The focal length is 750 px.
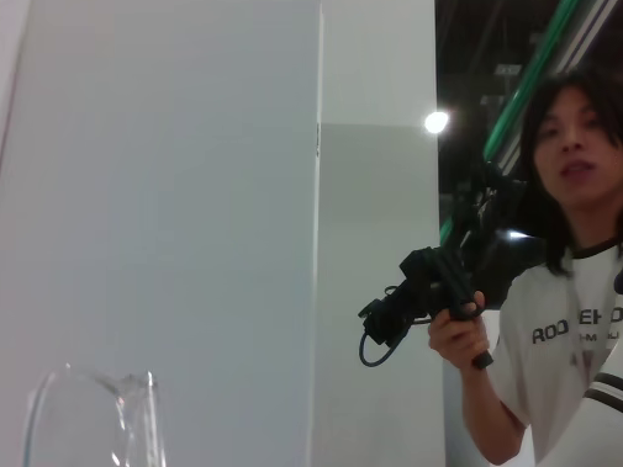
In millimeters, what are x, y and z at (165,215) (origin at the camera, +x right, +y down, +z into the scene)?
(-177, -22, 919)

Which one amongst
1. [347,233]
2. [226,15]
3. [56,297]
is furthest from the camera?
[347,233]

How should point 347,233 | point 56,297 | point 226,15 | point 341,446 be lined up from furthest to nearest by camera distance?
1. point 347,233
2. point 341,446
3. point 226,15
4. point 56,297

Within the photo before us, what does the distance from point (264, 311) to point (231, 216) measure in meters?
0.13

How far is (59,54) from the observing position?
100.2 cm

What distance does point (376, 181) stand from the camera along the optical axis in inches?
86.72

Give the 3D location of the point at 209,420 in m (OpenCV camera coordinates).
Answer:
(-0.113, 0.207, 0.828)

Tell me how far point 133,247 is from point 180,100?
0.688ft

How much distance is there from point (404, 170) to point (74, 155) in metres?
1.39

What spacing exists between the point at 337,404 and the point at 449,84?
3.50m

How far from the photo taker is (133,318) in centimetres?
86.8

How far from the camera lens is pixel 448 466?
1.93m

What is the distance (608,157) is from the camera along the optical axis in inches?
43.14

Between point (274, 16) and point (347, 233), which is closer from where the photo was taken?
point (274, 16)

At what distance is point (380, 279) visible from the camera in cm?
207.6

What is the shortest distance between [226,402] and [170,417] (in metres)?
0.06

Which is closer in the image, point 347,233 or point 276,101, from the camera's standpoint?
point 276,101

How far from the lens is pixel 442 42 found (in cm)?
458.3

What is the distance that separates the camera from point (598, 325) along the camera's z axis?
3.636 ft

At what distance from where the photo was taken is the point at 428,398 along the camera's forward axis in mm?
1874

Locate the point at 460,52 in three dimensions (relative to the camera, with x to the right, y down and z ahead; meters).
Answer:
(0.913, -1.110, 4.636)

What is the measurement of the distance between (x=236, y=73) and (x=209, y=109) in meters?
0.07
